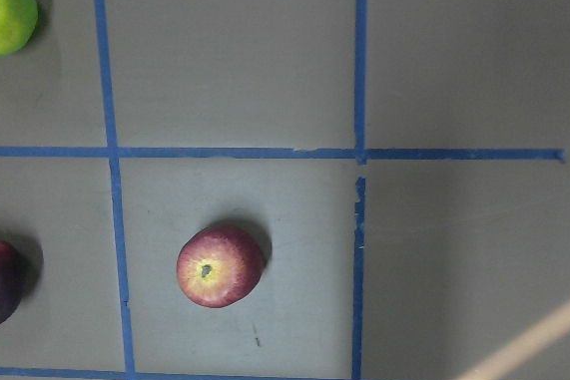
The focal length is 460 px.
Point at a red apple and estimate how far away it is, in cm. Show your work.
Position in the image: (222, 261)
Endpoints: (188, 297), (250, 235)
Apparent span = sqrt((250 - 188)^2 + (297 - 235)^2) = 88 px
Real span ≈ 8.0 cm
Distance from the camera = focal length * real span / apparent span = 460 * 8.0 / 88 = 41.8 cm
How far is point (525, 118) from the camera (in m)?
0.422
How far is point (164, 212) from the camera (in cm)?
46.2
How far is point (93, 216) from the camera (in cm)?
46.7
